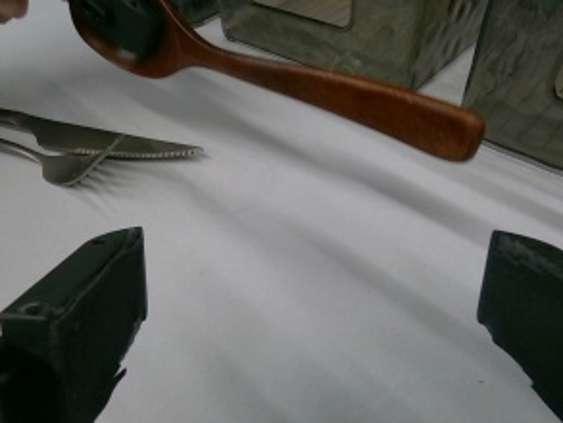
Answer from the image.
### ok so the surface at x=296, y=54 and the surface at x=216, y=210, which one is further away from the camera in this shot
the surface at x=296, y=54

### Depth order question: does the surface at x=14, y=160 come after the surface at x=406, y=295 going away from the camera? True or false?
true

### Check whether the distance from the camera to the surface at x=293, y=202 exceeds 0.3 m. True or false?
false

### How far from the camera would you say the surface at x=352, y=54 is?
about 0.23 m

### How far is the surface at x=112, y=149 from where the picture was taken?
about 0.22 m

### How far is the surface at x=14, y=160 from the surface at x=293, y=202?
about 0.16 m

